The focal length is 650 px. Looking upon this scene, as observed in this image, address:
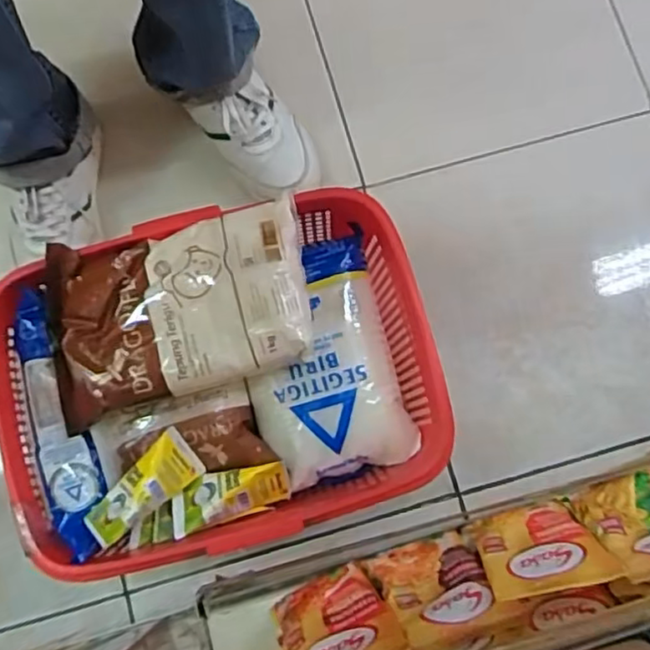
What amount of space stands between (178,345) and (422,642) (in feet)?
1.01

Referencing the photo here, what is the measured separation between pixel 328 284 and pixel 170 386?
6.76 inches

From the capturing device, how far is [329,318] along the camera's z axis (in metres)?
0.60

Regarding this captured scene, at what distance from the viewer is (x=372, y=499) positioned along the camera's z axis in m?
0.60

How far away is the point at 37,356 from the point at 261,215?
23.8 cm

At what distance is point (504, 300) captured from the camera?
80.2cm

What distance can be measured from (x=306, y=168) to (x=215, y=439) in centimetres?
35.4

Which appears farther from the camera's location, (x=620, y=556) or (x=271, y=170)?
(x=271, y=170)

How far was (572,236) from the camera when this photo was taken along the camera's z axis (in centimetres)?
83.2

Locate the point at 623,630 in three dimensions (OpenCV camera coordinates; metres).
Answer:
(0.156, 0.160, 0.339)

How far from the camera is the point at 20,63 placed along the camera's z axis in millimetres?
606

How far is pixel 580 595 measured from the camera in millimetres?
533

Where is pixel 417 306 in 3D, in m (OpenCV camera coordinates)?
(0.083, -0.017, 0.584)

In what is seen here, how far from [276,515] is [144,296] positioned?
23.7cm

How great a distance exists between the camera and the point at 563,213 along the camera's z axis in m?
0.85

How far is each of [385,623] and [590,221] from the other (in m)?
0.57

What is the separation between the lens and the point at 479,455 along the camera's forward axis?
77.1 centimetres

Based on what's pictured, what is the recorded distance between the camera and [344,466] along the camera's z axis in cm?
60.7

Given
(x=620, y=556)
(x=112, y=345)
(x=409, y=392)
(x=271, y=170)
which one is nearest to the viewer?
(x=620, y=556)

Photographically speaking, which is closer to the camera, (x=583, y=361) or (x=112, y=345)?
(x=112, y=345)

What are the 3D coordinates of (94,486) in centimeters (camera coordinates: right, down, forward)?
(-20.6, 14.5, 58.1)

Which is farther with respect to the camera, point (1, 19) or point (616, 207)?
point (616, 207)

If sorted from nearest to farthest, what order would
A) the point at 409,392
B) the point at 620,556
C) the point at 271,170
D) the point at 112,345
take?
1. the point at 620,556
2. the point at 112,345
3. the point at 409,392
4. the point at 271,170
